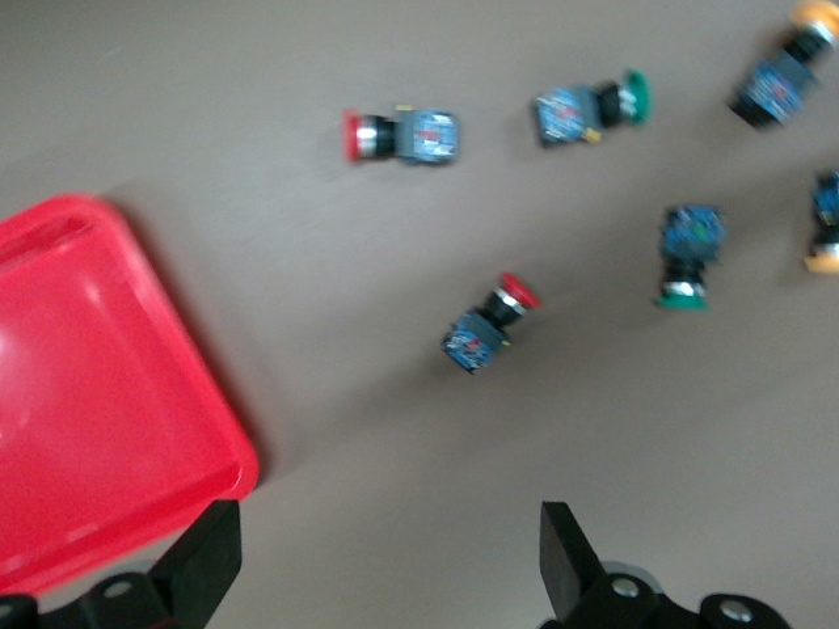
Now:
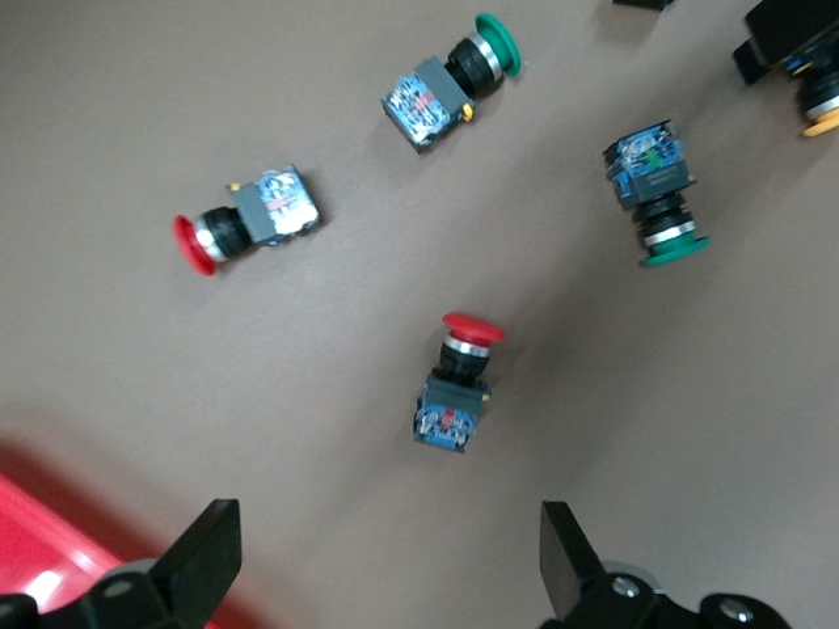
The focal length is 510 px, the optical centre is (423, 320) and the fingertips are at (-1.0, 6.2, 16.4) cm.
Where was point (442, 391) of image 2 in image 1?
[479, 325]
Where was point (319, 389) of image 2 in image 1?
[385, 283]
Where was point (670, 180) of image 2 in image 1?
[702, 250]
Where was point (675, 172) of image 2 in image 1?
[709, 247]
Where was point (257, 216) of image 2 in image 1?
[408, 137]
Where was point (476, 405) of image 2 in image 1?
[496, 345]
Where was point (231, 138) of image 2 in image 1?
[410, 67]
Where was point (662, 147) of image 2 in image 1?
[709, 226]
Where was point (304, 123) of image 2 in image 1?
[468, 83]
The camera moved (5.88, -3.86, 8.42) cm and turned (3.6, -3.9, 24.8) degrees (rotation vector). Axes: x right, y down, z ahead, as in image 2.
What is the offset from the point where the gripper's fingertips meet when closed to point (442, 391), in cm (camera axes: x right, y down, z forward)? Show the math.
Same point in image 1: (479, 325)
Lens distortion: small
Corrected for the turn = (479, 325) rotated by (-3.6, 3.9, -24.8) degrees = (517, 325)
Disparity in x = 517 - 442 = 75 px
Pixels from centre = 517 - 423 = 94 px
Depth = (focal length * move right - pixels from centre * move ahead) / disparity = (510 * 5.88 - 94 * 8.42) / 75 = (2998.8 - 791.48) / 75 = 2207.32 / 75 = 29.4 cm
Right of the camera = (x - centre x) * depth / focal length = (442 - 423) * 29.4 / 510 = 1.1 cm
Down from the camera = (y - centre y) * depth / focal length = (391 - 320) * 29.4 / 510 = 4.1 cm
From the fingertips = (right, down, depth) - fingertips = (1.1, 4.1, 29.4) - (-1.0, 6.2, 16.4) = (2.1, -2.1, 13.0) cm
Would the fingertips close on that exact spot? no
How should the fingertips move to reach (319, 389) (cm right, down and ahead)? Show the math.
Same point in image 1: (385, 283)
Lens distortion: small
Corrected for the turn = (385, 283) rotated by (-3.6, 3.9, -24.8) degrees = (414, 326)
Disparity in x = 414 - 319 = 95 px
Pixels from centre = 414 - 423 = -9 px
Depth = (focal length * move right - pixels from centre * move ahead) / disparity = (510 * 5.88 - (-9) * 8.42) / 95 = (2998.8 - (-75.78)) / 95 = 3074.58 / 95 = 32.4 cm
Right of the camera = (x - centre x) * depth / focal length = (319 - 423) * 32.4 / 510 = -6.6 cm
Down from the camera = (y - centre y) * depth / focal length = (389 - 320) * 32.4 / 510 = 4.4 cm
From the fingertips = (right, down, depth) - fingertips = (-6.6, 4.4, 32.4) - (-1.0, 6.2, 16.4) = (-5.6, -1.8, 16.0) cm
Would the fingertips close on that exact spot? no
